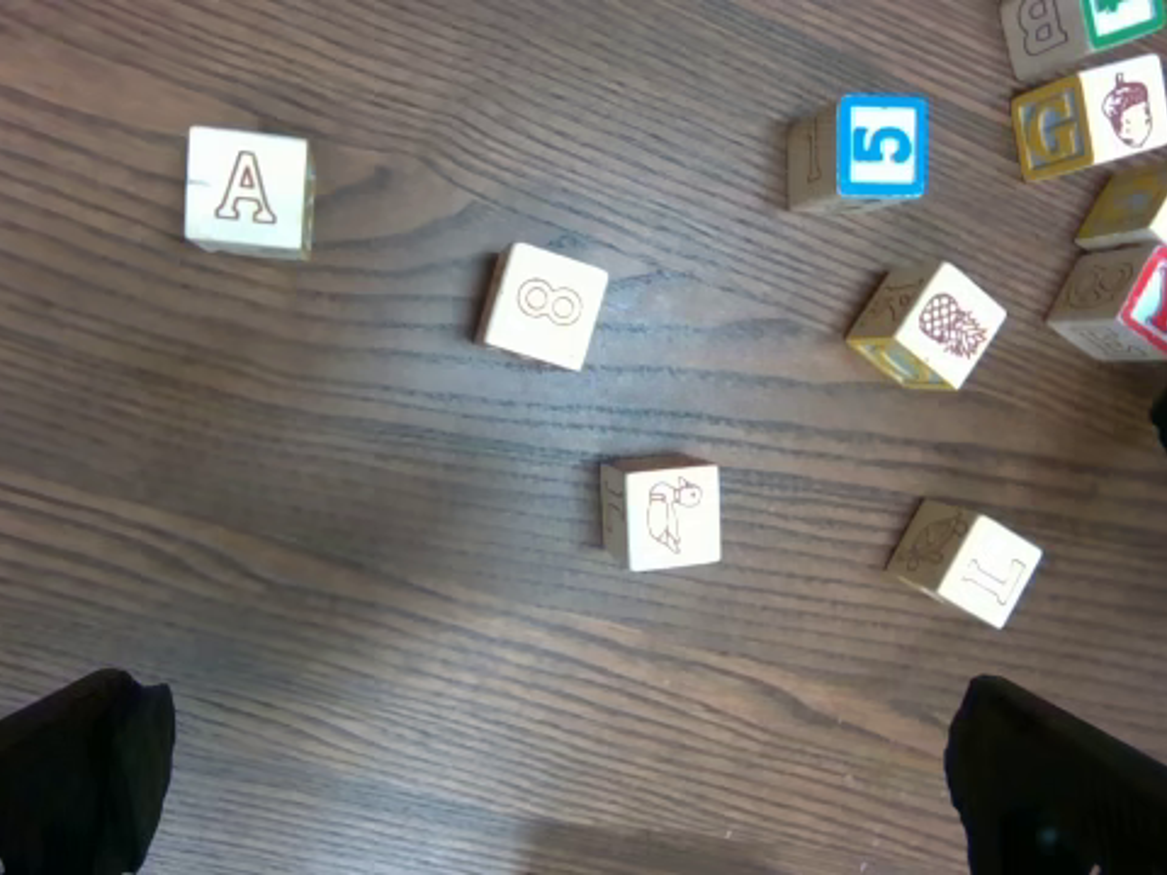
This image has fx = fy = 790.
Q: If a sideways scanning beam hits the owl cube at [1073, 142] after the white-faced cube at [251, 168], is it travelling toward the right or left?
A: right
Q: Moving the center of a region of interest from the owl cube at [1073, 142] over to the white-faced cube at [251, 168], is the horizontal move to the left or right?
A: left
